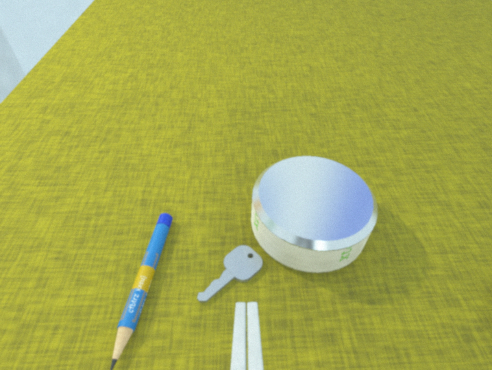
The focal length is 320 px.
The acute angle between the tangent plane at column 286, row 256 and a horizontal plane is 90 deg.
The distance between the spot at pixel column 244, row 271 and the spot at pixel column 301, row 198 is 6.1 centimetres.
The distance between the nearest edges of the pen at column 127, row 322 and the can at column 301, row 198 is 5.8 centimetres.
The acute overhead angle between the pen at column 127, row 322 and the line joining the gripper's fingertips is 83 deg.
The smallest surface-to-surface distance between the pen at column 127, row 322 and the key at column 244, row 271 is 3.1 centimetres.
